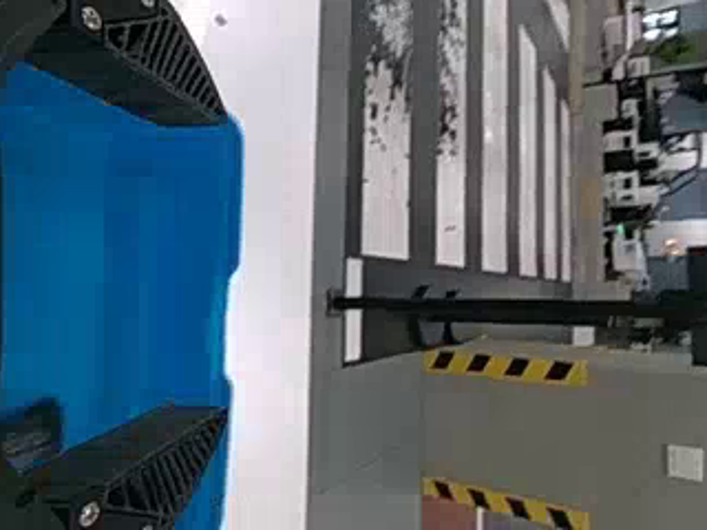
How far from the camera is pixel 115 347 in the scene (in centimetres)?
37.1

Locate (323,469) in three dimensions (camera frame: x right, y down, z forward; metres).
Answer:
(-0.103, 0.739, 1.752)

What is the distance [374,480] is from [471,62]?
253.3cm

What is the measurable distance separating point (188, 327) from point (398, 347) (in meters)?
1.904

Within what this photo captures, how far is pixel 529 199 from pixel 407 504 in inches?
113.30

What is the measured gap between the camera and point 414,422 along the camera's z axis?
7.548 feet

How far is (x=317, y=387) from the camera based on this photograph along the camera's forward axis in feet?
5.659

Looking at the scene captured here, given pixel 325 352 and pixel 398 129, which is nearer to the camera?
pixel 325 352

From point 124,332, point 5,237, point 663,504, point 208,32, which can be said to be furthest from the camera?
point 663,504

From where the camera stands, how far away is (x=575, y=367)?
1.968 meters

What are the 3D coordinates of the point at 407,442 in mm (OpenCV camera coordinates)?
(259, 838, 2243)

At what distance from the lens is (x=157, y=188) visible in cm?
39.2

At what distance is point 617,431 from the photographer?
1.865 metres

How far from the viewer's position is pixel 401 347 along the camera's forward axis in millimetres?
2226

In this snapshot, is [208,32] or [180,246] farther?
[208,32]

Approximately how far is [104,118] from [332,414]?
1.593 metres

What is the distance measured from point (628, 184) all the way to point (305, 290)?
8.988m

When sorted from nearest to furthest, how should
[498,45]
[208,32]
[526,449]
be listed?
[208,32]
[526,449]
[498,45]

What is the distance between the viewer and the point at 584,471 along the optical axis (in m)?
1.917

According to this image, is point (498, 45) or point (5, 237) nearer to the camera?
point (5, 237)

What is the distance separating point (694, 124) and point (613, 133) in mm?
2843

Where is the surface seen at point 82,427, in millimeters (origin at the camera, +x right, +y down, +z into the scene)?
(-186, 113, 353)

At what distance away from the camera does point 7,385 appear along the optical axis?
31.8cm
